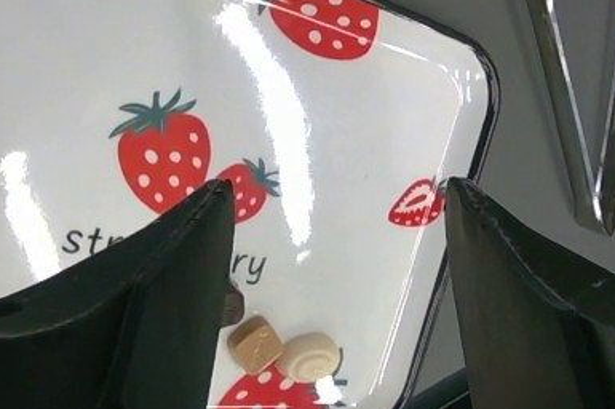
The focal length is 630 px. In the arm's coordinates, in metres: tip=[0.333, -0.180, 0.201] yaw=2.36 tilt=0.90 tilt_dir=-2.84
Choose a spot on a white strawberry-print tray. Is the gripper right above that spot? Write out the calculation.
White strawberry-print tray: at (50, 53)
Spot straight below the gripper: (155, 119)
Gap right in the image ~ -0.047 m
Gap up in the image ~ 0.033 m
Image right, in the arm's axes = (cos(yaw), sin(yaw)) = (cos(2.36), sin(2.36)) = (-0.710, 0.704)
Image up, in the arm's axes = (-sin(yaw), cos(yaw)) = (-0.704, -0.710)
Move = gap right * image right + gap up * image up = -0.047 * (-0.710, 0.704) + 0.033 * (-0.704, -0.710) = (0.010, -0.057) m
New position = tip + move = (0.333, -0.180) + (0.010, -0.057) = (0.343, -0.237) m
Length of the move = sqrt(0.010**2 + (-0.057)**2) = 0.058 m
Lined up (within 0.02 m)? 0.058 >= 0.02, so no
